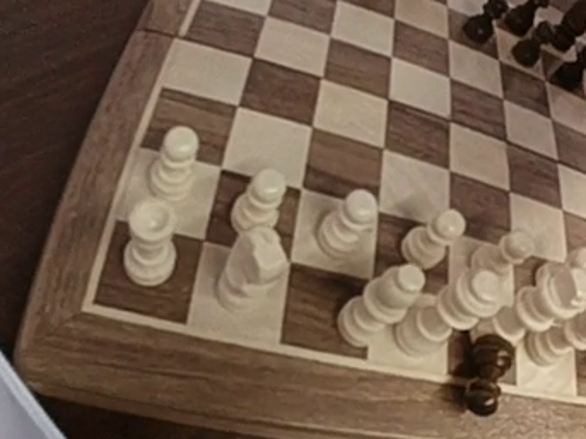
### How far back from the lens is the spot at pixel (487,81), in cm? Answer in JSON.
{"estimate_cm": 27.5}

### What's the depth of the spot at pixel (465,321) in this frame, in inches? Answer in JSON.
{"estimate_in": 6.6}

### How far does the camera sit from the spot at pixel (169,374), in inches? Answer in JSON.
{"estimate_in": 6.7}

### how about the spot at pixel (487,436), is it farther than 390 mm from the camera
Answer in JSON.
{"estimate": false}

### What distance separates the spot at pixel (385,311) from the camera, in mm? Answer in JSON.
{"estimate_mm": 168}

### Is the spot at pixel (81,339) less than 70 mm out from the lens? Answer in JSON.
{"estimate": false}

